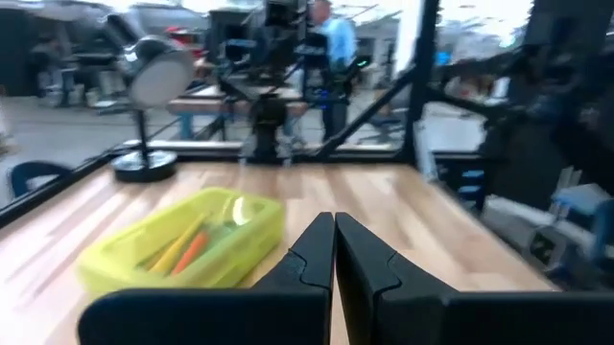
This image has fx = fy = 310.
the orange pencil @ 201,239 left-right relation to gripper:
left
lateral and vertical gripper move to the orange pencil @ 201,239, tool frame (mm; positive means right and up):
[-156, -169]
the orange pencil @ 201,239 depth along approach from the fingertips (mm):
266
